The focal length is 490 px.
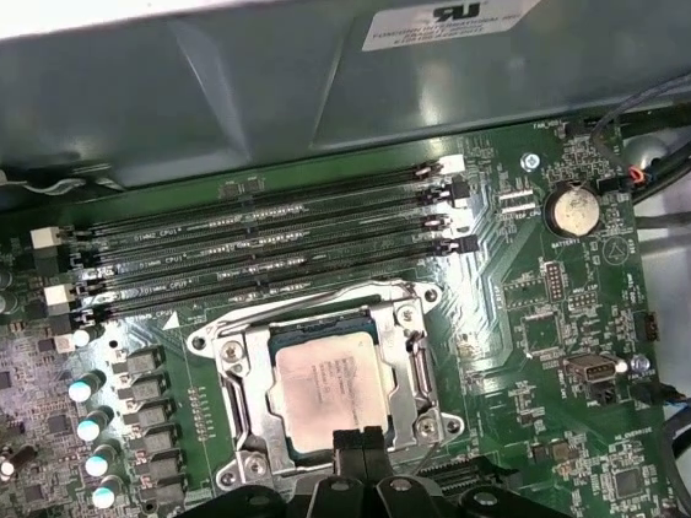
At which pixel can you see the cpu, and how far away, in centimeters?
[324, 382], 18.8 centimeters

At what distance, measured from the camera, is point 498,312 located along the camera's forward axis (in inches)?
8.08

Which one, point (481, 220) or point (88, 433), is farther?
point (481, 220)

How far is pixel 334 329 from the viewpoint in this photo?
0.626 feet

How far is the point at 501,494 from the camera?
109 millimetres

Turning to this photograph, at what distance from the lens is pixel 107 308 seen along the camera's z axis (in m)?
0.18

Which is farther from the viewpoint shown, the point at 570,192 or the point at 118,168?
the point at 570,192

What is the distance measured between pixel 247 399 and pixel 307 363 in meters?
0.03

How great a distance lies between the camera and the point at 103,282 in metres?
0.18

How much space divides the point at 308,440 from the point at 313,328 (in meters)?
0.04

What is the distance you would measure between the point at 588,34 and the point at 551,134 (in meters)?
0.10

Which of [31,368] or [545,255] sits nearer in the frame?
[31,368]

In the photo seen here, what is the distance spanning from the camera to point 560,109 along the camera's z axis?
190 millimetres

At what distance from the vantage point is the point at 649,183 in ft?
0.73

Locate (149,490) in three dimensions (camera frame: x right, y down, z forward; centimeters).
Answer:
(-7.7, 9.1, 18.7)

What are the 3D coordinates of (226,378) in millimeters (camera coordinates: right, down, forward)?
(-46, 46, 186)

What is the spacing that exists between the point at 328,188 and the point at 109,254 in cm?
8.7

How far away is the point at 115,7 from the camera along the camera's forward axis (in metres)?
0.04
